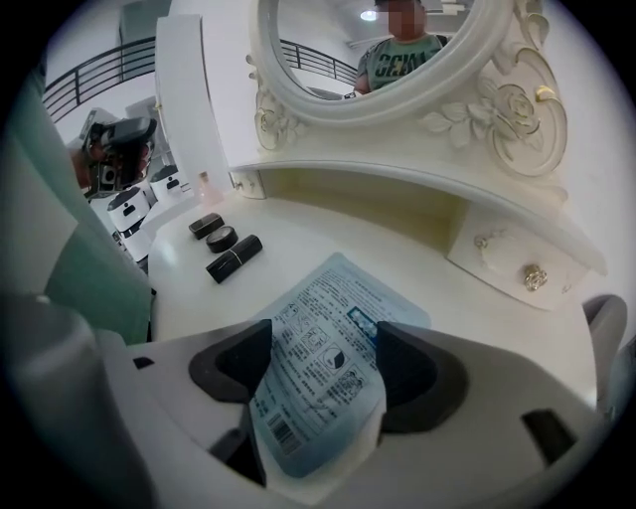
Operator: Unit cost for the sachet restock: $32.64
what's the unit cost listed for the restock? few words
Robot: $32.64 per unit
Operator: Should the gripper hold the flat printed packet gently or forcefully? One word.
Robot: Gently
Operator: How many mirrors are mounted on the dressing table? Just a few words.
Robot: Just one mirror
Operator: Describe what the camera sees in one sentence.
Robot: A gripper is over a white vanity table with a light-blue printed packet between its jaws, some small dark cosmetics to the left and an ornate mirror behind.
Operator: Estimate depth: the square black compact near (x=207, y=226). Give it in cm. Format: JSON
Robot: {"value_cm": 25.2}
